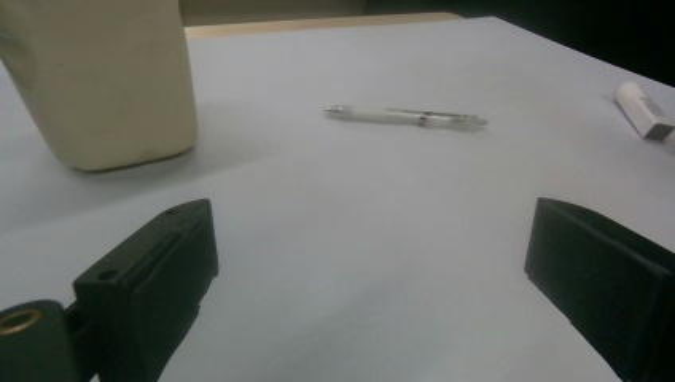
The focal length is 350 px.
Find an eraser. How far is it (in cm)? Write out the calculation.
Pixel: (648, 118)
Opposite edges: (633, 121), (653, 101)
Span in pixels = √((653 - 633)² + (121 - 101)²) = 28 px
Physical span ≈ 2.9 cm
Distance from the camera = focal length · physical span / span in pixels = 350 · 2.9 / 28 = 36.2 cm
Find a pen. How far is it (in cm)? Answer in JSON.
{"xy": [381, 115], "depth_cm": 30.0}
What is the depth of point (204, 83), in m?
0.313
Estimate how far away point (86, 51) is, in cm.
16.3
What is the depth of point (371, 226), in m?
0.210
